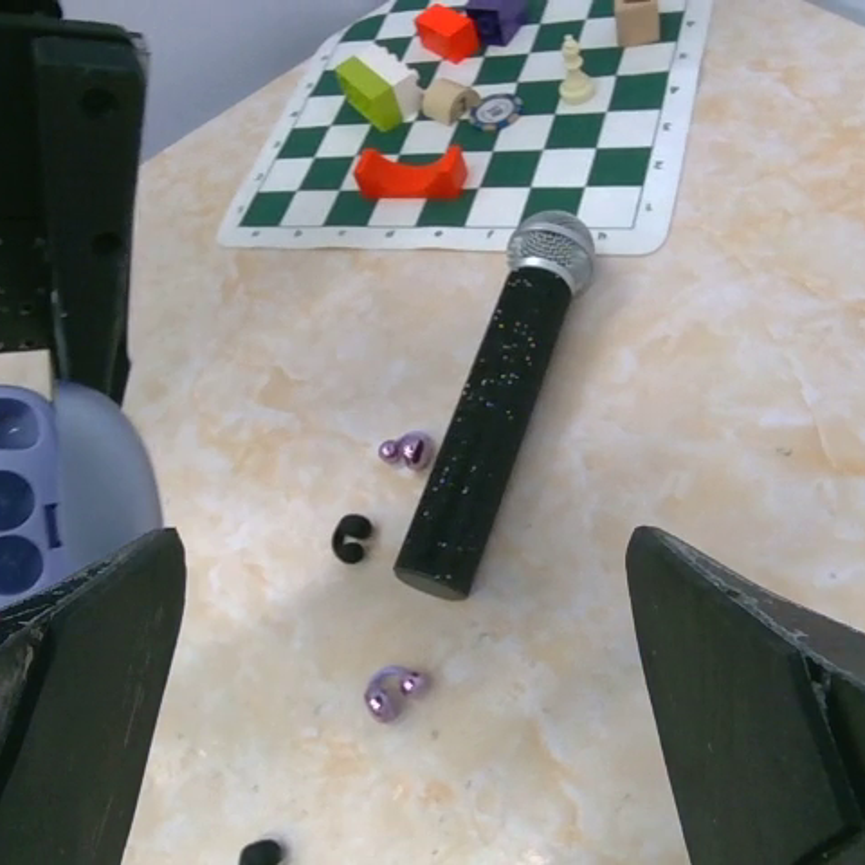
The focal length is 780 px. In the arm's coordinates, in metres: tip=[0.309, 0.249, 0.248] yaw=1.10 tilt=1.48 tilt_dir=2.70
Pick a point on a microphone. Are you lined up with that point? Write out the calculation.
Microphone: pixel (552, 251)
Going straight down, the gripper lands at: (553, 783)
Gap right in the picture ~ 0.031 m
Gap up in the picture ~ 0.264 m
Picture right, in the arm's axes = (cos(yaw), sin(yaw)) = (cos(1.10), sin(1.10)) = (0.454, 0.891)
Picture up, in the arm's axes = (-sin(yaw), cos(yaw)) = (-0.891, 0.454)
Move = gap right * picture right + gap up * picture up = 0.031 * (0.454, 0.891) + 0.264 * (-0.891, 0.454) = (-0.221, 0.147) m
Target = tip + move = (0.309, 0.249) + (-0.221, 0.147) = (0.088, 0.396) m
Length of the move = sqrt((-0.221)**2 + 0.147**2) = 0.265 m
Lined up (within 0.02 m)? 0.265 >= 0.02, so no
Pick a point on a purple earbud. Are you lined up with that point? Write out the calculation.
Purple earbud: pixel (381, 703)
Going straight down, the gripper lands at: (553, 783)
Gap right in the picture ~ -0.075 m
Gap up in the picture ~ 0.037 m
Picture right, in the arm's axes = (cos(yaw), sin(yaw)) = (cos(1.10), sin(1.10)) = (0.454, 0.891)
Picture up, in the arm's axes = (-sin(yaw), cos(yaw)) = (-0.891, 0.454)
Move = gap right * picture right + gap up * picture up = -0.075 * (0.454, 0.891) + 0.037 * (-0.891, 0.454) = (-0.067, -0.050) m
Target = tip + move = (0.309, 0.249) + (-0.067, -0.050) = (0.242, 0.199) m
Length of the move = sqrt((-0.067)**2 + (-0.050)**2) = 0.084 m
Lined up (within 0.02 m)? 0.084 >= 0.02, so no
